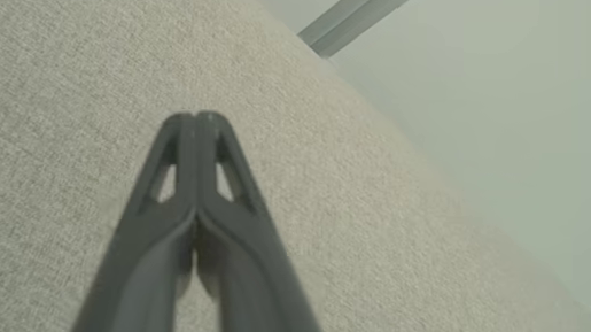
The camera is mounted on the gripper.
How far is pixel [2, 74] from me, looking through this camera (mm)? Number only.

184

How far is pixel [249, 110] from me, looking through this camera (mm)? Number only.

306

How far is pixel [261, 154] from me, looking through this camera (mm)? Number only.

292

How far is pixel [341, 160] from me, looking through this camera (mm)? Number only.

365

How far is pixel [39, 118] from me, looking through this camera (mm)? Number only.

189

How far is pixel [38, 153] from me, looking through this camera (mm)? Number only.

181

